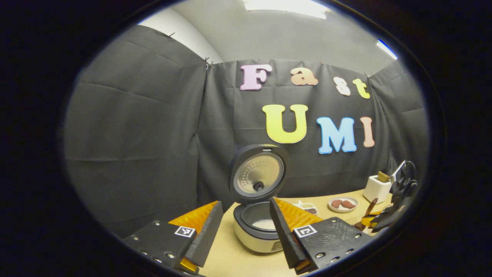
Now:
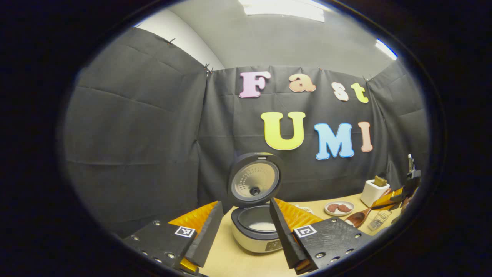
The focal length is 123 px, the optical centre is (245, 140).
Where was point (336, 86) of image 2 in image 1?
[338, 81]
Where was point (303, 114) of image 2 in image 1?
[305, 107]
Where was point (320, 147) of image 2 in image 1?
[323, 141]
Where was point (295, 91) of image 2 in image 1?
[297, 84]
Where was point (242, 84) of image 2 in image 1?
[243, 76]
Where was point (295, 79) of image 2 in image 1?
[297, 72]
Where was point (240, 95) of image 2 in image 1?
[241, 88]
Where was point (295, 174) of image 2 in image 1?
[298, 169]
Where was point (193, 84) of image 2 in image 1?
[193, 77]
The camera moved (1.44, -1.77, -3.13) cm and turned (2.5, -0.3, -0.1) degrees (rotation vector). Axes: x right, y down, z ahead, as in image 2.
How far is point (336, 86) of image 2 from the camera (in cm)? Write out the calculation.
Same point in image 1: (338, 81)
Lens distortion: too large to triangulate
Estimated depth ≈ 86.3 cm
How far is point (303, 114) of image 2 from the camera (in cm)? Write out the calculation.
Same point in image 1: (305, 107)
Lens distortion: too large to triangulate
Estimated depth ≈ 88.8 cm
